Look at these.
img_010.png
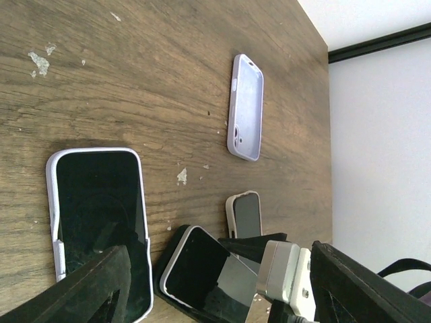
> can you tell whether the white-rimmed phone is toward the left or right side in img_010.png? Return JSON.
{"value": "left"}
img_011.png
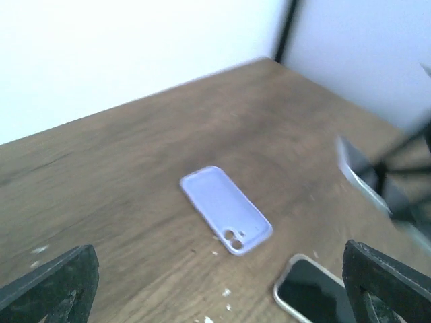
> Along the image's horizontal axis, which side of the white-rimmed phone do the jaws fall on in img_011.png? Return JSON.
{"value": "left"}
